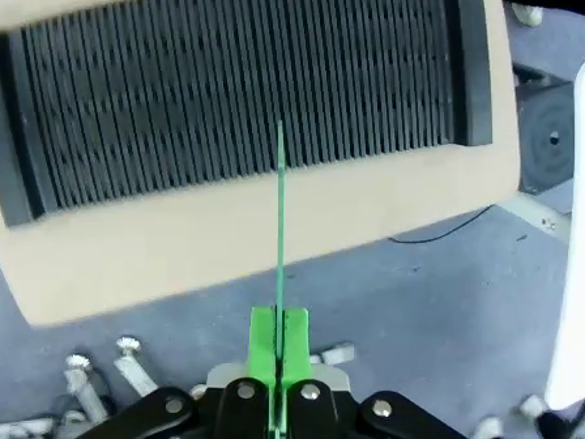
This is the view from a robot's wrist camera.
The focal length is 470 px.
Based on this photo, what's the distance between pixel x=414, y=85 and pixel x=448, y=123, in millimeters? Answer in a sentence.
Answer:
I get 55 millimeters.
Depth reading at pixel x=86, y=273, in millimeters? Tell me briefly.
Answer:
Looks like 452 millimeters.
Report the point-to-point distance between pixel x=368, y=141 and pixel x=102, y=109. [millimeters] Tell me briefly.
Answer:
Approximately 252 millimeters.
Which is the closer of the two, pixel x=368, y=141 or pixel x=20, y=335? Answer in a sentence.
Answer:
Pixel x=368, y=141 is closer.
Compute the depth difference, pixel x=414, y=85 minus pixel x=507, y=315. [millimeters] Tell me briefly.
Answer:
Roughly -1382 millimeters.
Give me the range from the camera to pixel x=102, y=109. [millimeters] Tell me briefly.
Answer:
Depth: 386 millimeters.
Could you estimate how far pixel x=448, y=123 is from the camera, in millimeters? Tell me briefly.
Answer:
Looks like 456 millimeters.
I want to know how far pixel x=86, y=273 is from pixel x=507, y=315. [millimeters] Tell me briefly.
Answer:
Approximately 1806 millimeters.
